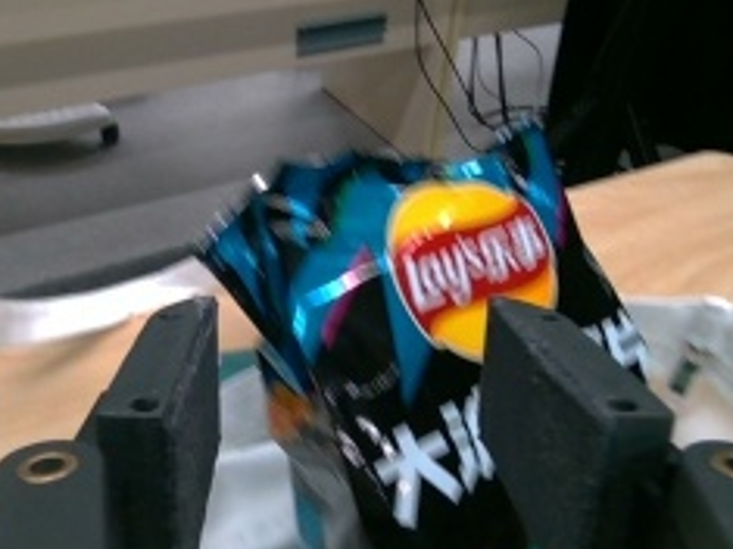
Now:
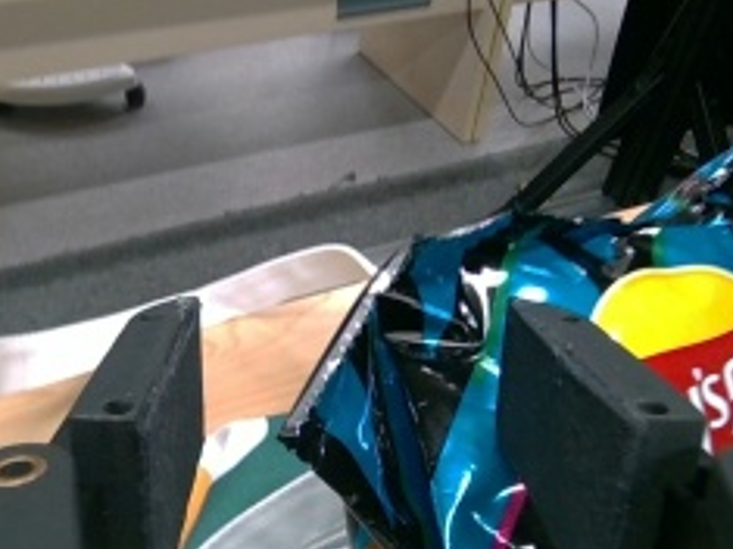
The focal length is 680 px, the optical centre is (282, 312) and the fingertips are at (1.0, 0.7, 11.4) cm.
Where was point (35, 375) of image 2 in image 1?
[47, 330]
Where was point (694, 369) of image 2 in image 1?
[456, 235]
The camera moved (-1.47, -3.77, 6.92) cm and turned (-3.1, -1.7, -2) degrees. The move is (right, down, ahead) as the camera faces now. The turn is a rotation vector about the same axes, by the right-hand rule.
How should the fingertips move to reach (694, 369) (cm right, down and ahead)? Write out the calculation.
Same point in image 1: (456, 235)
Lens distortion: small
With the camera's turn undone = (456, 235) rotated by (3.1, 1.7, 2) degrees = (482, 203)
Disparity in x = 482 - 694 = -212 px
Pixels from centre = 482 - 282 = 200 px
Depth = (focal length · move right - pixels from centre · move ahead) / disparity = (680 · (-1.47) - 200 · 6.92) / (-212) = (-999.6 - 1384) / (-212) = -2383.6 / (-212) = 11.2 cm
Right of the camera = (x - centre x) · depth / focal length = (694 - 282) · 11.2 / 680 = 6.8 cm
Down from the camera = (y - centre y) · depth / focal length = (369 - 312) · 11.2 / 680 = 0.9 cm
From the fingertips = (right, down, depth) - fingertips = (6.8, 0.9, 11.2) - (1.0, 0.7, 11.4) = (5.8, 0.2, -0.2) cm
Is that point where the fingertips would close? no
